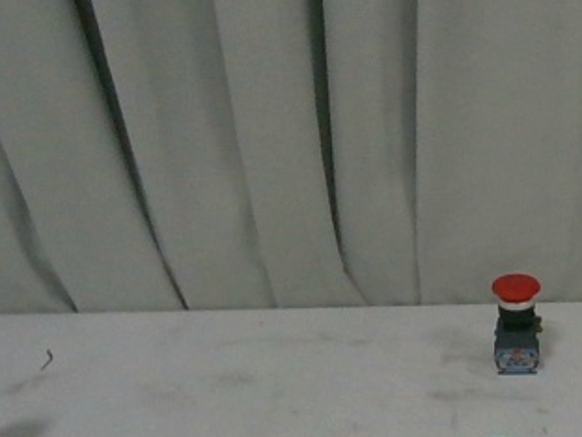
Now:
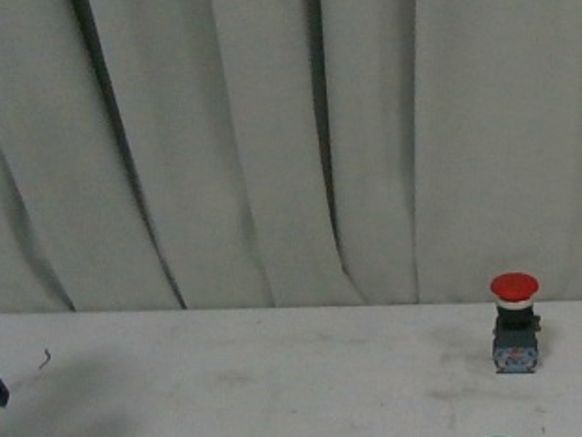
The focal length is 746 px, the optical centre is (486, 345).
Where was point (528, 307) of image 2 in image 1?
[530, 308]
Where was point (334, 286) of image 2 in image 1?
[336, 287]
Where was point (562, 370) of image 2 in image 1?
[564, 371]
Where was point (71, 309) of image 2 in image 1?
[73, 309]
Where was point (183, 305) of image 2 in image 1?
[185, 306]
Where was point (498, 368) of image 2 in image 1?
[500, 369]
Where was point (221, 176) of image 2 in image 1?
[223, 177]
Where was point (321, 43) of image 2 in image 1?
[323, 45]
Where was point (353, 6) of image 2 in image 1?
[355, 8]
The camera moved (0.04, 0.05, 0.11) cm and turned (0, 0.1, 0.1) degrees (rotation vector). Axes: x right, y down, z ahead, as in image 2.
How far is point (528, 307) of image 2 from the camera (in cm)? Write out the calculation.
In image 1: (530, 308)
Lens distortion: small
With the camera's turn undone = (530, 308) rotated by (0, -0.1, -0.1) degrees = (529, 308)
Parallax in x = 529 − 528 = 1 px, too small to triangulate
Depth by eye ≈ 57.9 cm
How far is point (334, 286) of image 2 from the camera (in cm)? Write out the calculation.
In image 1: (336, 287)
Lens distortion: small
With the camera's turn undone = (336, 287) rotated by (0, -0.1, -0.1) degrees = (335, 287)
Parallax in x = 335 − 334 = 1 px, too small to triangulate
Depth by eye ≈ 69.0 cm
